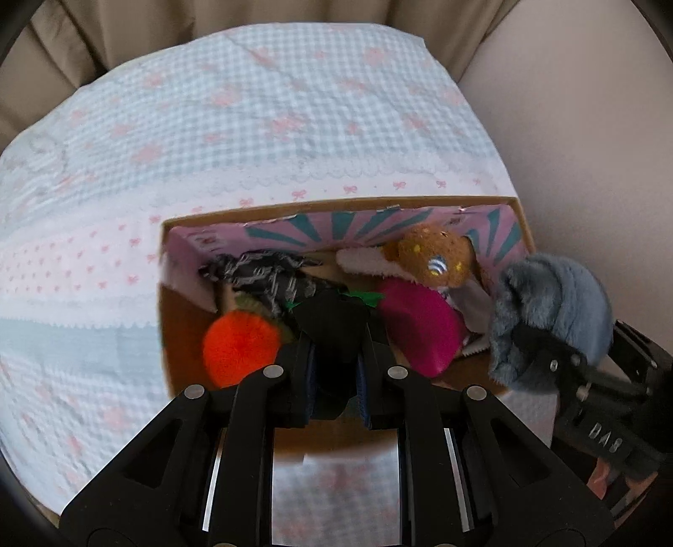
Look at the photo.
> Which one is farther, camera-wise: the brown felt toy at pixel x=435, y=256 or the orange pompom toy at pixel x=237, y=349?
brown felt toy
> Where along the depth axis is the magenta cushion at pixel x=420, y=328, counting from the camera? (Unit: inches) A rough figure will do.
8
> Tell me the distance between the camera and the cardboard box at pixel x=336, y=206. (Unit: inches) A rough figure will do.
7
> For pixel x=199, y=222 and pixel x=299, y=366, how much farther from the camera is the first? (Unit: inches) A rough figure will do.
3
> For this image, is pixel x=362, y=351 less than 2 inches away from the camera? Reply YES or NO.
NO.
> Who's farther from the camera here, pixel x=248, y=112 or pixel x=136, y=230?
pixel x=248, y=112
